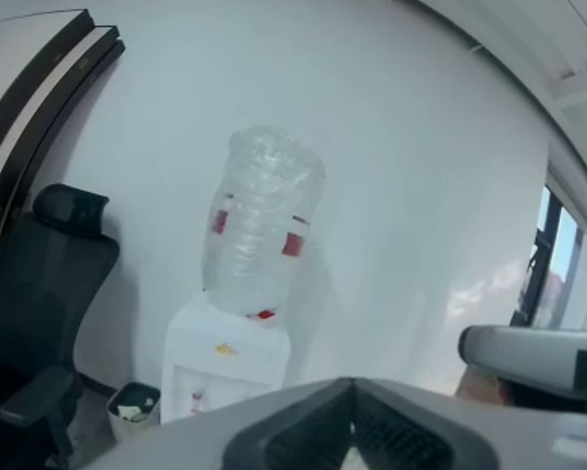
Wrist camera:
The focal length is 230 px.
Operator: Depth check: is pixel (319, 396) in front of pixel (280, 328) from the camera's point of view? Answer yes or no.
Robot: yes
Operator: Tell me how far into the scene pixel (506, 170) sits, measured from the camera. Answer in mm.
Robot: Somewhere near 1045 mm.
Operator: For my depth test, please say which of pixel (504, 102) and pixel (527, 349) is the farther object.
Robot: The more distant is pixel (504, 102).
Operator: Pixel (347, 238) farther than pixel (270, 380) by (mm)?
Robot: Around 473 mm, I think.
Operator: How far is it from pixel (347, 238) over to pixel (527, 349) (mm)?
Robot: They're about 907 mm apart.
